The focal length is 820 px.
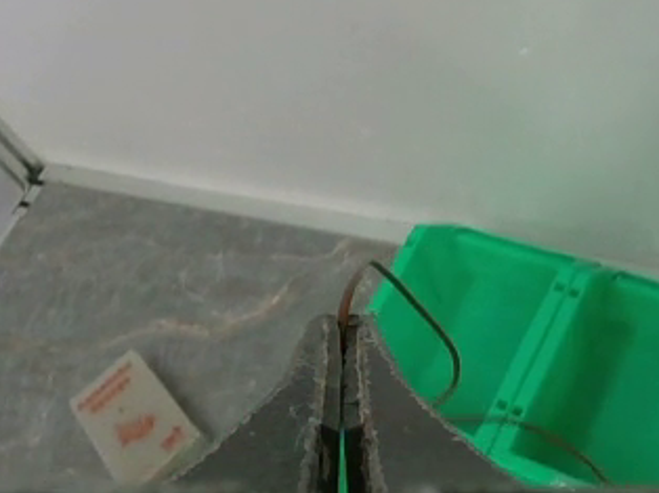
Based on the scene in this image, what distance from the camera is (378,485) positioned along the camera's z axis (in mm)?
78

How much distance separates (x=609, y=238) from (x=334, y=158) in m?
0.227

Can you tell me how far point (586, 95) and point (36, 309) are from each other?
1.796 feet

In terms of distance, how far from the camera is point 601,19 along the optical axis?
44.5cm

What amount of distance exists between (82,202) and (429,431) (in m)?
0.810

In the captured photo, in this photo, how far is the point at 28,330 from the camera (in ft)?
2.556

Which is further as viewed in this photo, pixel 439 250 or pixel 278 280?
pixel 278 280

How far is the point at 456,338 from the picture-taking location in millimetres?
617

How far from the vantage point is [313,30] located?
1.812 ft

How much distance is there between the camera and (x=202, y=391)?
673 mm

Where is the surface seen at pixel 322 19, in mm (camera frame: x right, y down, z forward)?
(-5, -149, 540)

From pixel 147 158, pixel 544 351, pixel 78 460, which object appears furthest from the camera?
pixel 147 158

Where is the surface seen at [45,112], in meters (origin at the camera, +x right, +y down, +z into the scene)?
(-0.285, -0.135, 0.827)

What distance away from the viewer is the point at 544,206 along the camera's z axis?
0.615 meters

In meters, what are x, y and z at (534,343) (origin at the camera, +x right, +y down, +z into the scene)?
(0.127, 0.060, 0.508)

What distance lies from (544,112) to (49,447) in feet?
1.584

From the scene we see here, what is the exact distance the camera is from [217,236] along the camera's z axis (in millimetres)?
764

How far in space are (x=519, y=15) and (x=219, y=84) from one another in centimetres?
27.3

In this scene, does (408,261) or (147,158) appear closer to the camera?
(408,261)

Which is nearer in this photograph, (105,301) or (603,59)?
(603,59)

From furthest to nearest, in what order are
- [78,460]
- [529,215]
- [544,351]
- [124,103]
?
[124,103] → [78,460] → [529,215] → [544,351]

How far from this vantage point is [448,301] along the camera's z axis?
0.632m

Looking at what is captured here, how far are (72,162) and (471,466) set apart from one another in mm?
877
